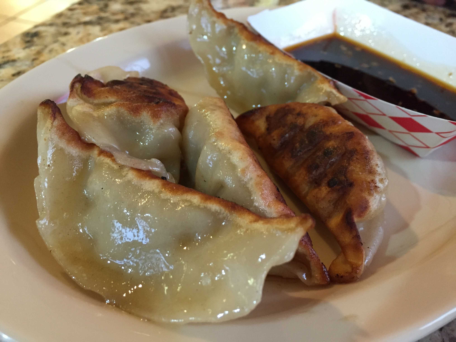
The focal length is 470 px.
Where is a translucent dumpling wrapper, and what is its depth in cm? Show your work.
Location: (151, 234)
Opposite edges: (35, 179), (261, 287)
Size in pixels = sqrt((261 - 35)^2 + (287 - 179)^2) = 250 px
Actual size: about 7.2 cm
Distance = focal length * actual size / size in pixels = 470 * 7.2 / 250 = 13.5 cm
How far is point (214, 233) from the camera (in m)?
0.132
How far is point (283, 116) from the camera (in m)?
0.183
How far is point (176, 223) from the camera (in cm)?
13.4
